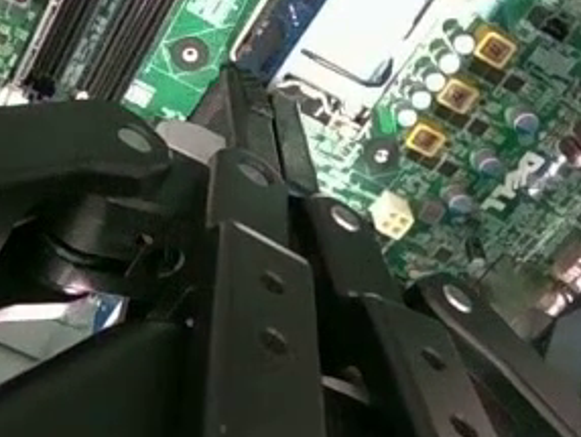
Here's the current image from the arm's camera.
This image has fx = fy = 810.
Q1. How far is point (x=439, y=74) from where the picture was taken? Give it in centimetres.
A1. 26.1 centimetres.

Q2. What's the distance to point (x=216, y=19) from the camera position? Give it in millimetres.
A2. 252 millimetres or so.

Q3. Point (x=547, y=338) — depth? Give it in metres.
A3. Close to 0.263 metres.

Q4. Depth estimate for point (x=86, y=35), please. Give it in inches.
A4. Roughly 9.8 inches.

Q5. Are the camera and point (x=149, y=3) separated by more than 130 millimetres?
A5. yes

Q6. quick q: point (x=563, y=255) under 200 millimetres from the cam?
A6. no

